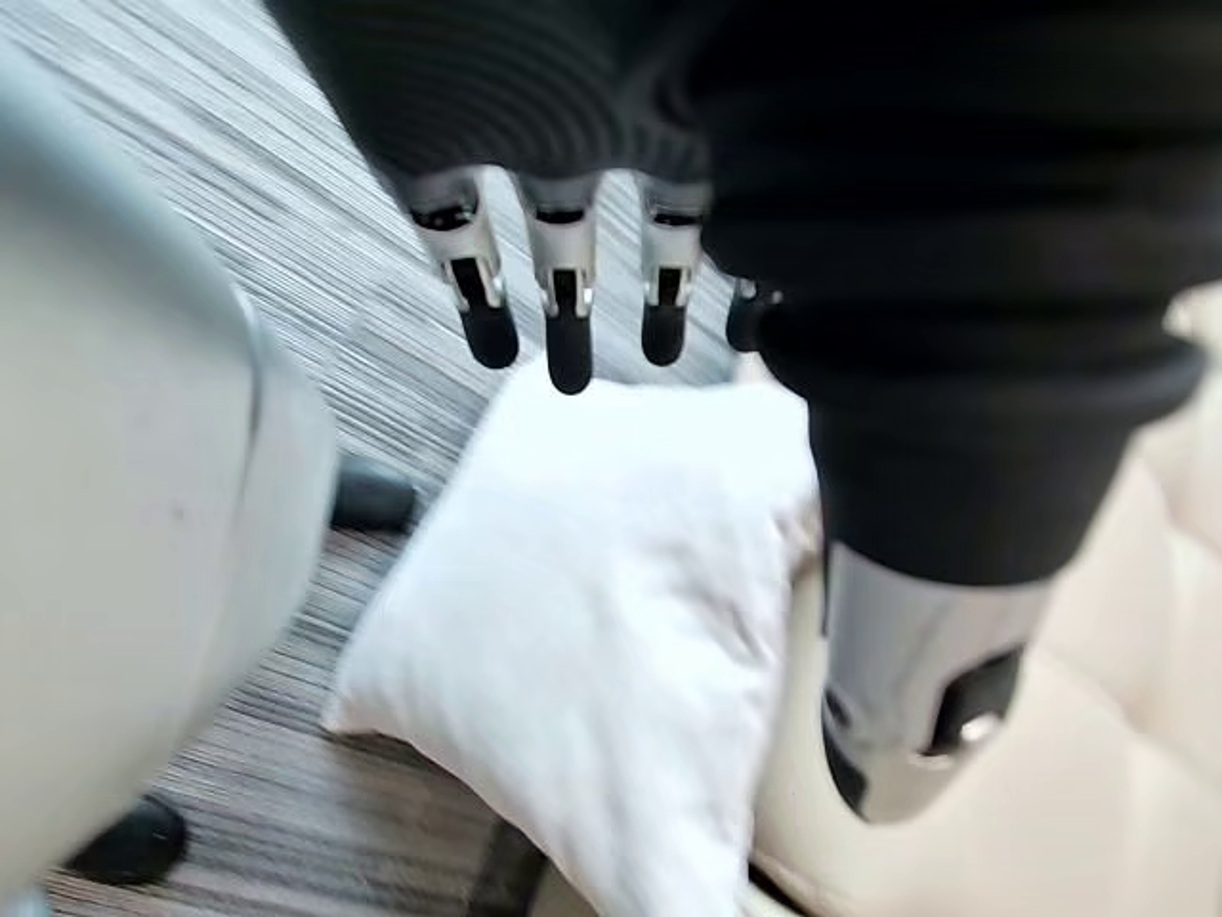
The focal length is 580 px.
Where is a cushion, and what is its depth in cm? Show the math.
Position in the image: (569, 639)
Opposite edges: (528, 833), (617, 384)
Span in pixels = √((617 − 528)² + (833 − 384)²) = 458 px
Actual span ≈ 31.4 cm
Distance = focal length × actual span / span in pixels = 580 × 31.4 / 458 = 39.8 cm
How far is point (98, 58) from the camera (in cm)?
50.4
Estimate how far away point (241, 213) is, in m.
0.55
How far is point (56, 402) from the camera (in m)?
0.14
